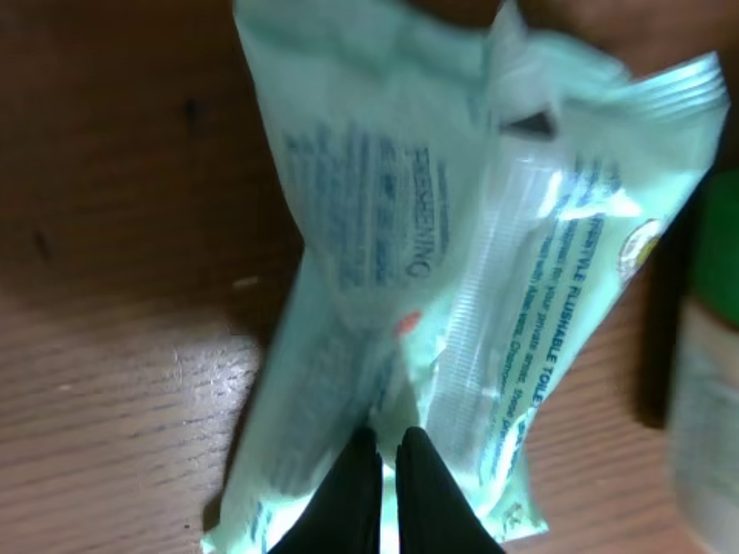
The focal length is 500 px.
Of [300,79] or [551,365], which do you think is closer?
[300,79]

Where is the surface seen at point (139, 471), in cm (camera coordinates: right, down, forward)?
(-5.3, 4.5, 11.6)

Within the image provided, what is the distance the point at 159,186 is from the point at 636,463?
0.150 m

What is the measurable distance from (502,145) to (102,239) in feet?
0.259

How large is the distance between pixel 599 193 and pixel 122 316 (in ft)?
0.326

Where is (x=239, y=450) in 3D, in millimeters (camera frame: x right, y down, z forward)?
(-30, 40, 117)

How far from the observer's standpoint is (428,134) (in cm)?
9.3

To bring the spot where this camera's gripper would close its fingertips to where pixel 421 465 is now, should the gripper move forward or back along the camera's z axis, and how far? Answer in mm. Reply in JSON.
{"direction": "back", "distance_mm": 22}

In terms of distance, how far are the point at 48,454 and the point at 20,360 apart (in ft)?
0.077

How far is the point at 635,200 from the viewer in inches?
3.89

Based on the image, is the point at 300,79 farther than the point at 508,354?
No

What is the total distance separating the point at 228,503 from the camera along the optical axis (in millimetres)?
120

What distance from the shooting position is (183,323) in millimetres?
106

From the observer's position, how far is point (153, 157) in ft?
0.307

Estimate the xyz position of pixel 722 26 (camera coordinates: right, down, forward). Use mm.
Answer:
(77, -54, 105)

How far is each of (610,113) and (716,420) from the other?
0.224 ft

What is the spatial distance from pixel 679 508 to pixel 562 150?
0.093 meters

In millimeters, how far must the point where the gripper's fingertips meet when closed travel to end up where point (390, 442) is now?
4

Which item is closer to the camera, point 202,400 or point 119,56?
point 119,56

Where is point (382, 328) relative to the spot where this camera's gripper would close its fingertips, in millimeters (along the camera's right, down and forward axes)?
(1, -24, 4)

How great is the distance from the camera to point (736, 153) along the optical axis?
0.383 feet

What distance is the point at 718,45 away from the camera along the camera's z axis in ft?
0.350

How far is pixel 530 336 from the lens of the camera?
0.109m

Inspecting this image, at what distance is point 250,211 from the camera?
10.0 centimetres

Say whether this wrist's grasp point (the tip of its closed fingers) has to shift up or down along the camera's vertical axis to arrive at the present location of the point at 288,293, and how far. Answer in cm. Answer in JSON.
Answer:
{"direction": "up", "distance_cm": 3.0}
